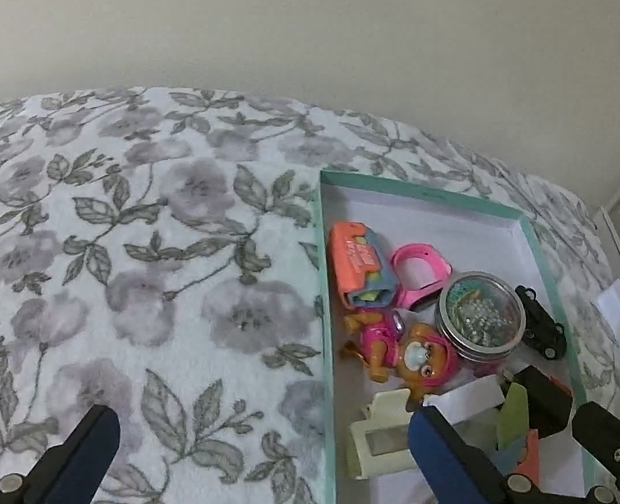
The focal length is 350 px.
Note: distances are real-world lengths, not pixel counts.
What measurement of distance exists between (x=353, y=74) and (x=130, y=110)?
277 mm

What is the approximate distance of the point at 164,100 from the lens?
0.386m

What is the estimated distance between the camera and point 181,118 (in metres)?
0.366

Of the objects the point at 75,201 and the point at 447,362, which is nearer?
the point at 447,362

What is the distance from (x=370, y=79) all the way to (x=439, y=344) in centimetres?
34.6

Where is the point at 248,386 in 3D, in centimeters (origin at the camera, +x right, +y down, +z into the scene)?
(-3.8, 8.4, 20.6)

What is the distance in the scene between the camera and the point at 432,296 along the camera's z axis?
0.834 feet

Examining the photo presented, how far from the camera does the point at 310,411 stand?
0.670 feet

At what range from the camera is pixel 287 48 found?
0.391m

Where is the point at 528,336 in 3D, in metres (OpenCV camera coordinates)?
(0.190, 0.062, 0.255)

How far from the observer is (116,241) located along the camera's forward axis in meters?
0.253

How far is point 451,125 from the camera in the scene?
0.444 metres

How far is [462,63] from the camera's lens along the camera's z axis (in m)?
0.380

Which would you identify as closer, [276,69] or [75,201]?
[75,201]

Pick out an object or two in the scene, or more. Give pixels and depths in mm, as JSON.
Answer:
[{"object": "floral cloth", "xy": [91, 259], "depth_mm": 238}]

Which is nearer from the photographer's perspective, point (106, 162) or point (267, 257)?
point (267, 257)

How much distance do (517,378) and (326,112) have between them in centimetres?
35.2

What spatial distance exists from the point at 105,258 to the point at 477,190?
0.394 metres
